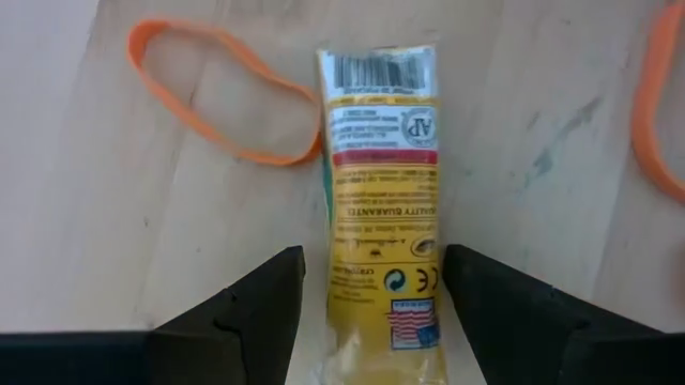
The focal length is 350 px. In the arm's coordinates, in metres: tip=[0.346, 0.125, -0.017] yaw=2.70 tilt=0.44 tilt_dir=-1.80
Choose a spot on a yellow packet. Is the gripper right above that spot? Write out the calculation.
Yellow packet: pixel (381, 214)
Where the gripper would land: (377, 256)
Error right in the picture ~ 0.002 m
Error up in the picture ~ 0.013 m
Picture right, in the arm's axes = (cos(yaw), sin(yaw)) = (cos(2.70), sin(2.70)) = (-0.904, 0.427)
Picture up, in the arm's axes = (-sin(yaw), cos(yaw)) = (-0.427, -0.904)
Move = error right * picture right + error up * picture up = 0.002 * (-0.904, 0.427) + 0.013 * (-0.427, -0.904) = (-0.007, -0.011) m
Goal = tip + move = (0.346, 0.125) + (-0.007, -0.011) = (0.339, 0.114) m
Distance to move = sqrt((-0.007)**2 + (-0.011)**2) = 0.013 m
Lined up (within 0.02 m)? 0.013 < 0.02, so yes
